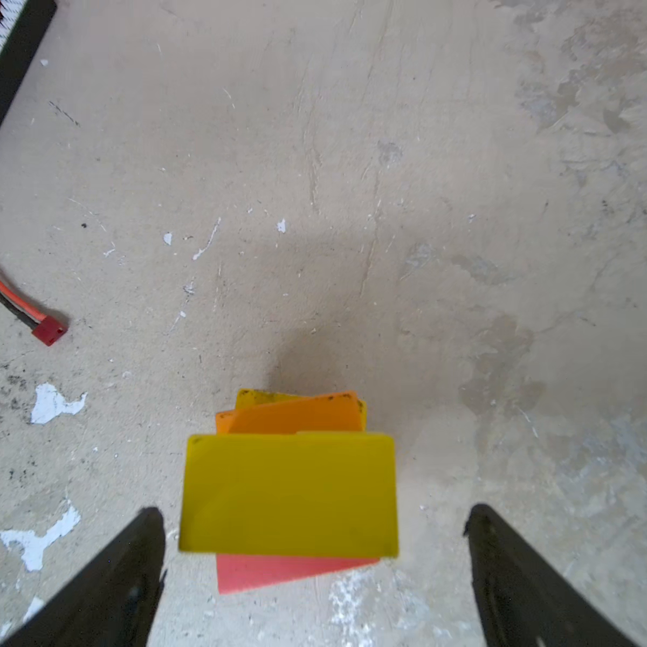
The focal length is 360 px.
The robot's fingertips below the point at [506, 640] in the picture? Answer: No.
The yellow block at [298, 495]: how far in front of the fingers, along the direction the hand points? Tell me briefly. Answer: About 0.6 cm.
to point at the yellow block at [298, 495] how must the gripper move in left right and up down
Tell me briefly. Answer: I'd say 0.3 cm left and 0.5 cm up.
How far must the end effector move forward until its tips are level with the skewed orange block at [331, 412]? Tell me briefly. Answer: 5.3 cm from the fingertips.
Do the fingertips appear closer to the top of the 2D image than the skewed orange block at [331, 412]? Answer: No.
